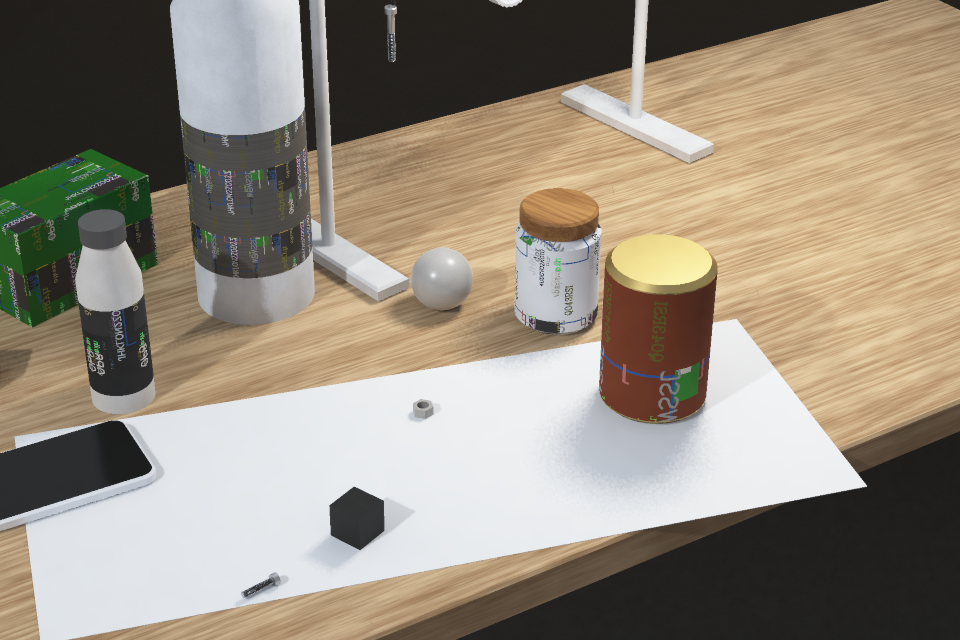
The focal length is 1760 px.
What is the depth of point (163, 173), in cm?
291.6
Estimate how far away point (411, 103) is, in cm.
314.5
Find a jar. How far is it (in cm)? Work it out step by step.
Location: (557, 261)
Endpoints: (556, 334), (559, 188)
Size in the image = √((559 − 556)² + (334 − 188)²) = 146 px
Real size ≈ 10.5 cm
Depth = focal length × real size / size in the image = 1760 × 10.5 / 146 = 126.6 cm
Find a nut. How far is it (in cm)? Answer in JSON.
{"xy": [423, 408], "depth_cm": 119.2}
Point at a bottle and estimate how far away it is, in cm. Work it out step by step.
Location: (113, 316)
Endpoints: (99, 210), (126, 413)
Size in the image = √((126 − 99)² + (413 − 210)²) = 205 px
Real size ≈ 14.4 cm
Depth = focal length × real size / size in the image = 1760 × 14.4 / 205 = 123.6 cm
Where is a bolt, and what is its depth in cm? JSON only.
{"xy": [390, 13], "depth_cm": 130.9}
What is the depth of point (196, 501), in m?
1.117
